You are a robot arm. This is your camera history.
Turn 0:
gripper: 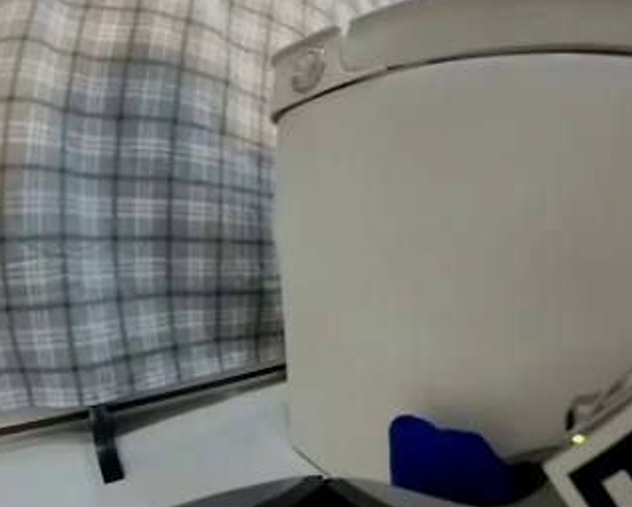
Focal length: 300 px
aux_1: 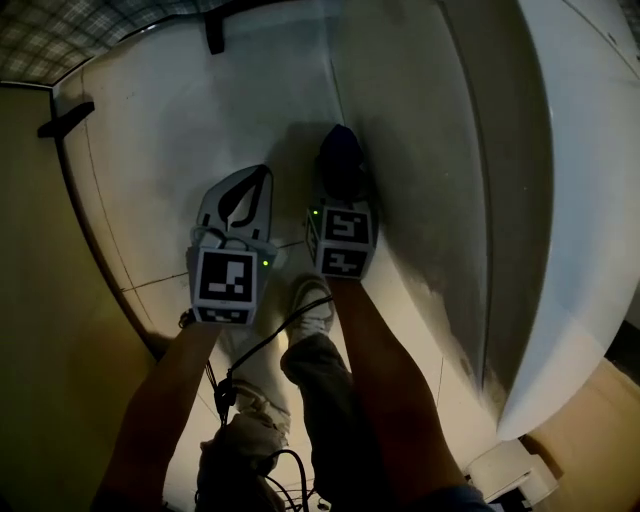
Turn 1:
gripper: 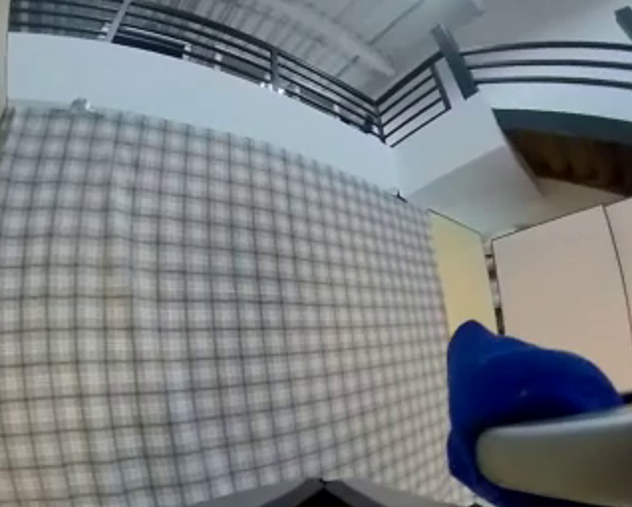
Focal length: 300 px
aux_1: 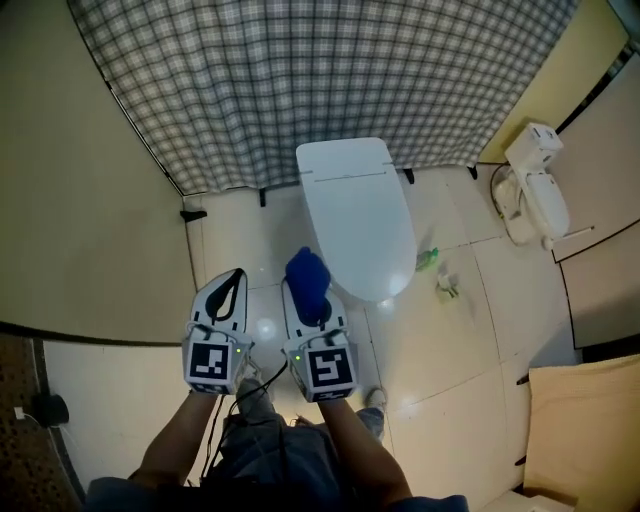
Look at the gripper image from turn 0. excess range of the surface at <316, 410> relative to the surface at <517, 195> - 12.4 cm.
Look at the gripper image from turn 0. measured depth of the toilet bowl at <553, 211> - 16.3 cm.
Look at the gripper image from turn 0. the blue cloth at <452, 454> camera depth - 14.6 cm.
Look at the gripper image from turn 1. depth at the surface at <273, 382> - 77.8 cm.
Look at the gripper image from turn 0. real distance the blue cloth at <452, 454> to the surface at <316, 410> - 18.5 cm.
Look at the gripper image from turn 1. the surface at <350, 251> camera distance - 113.7 cm.
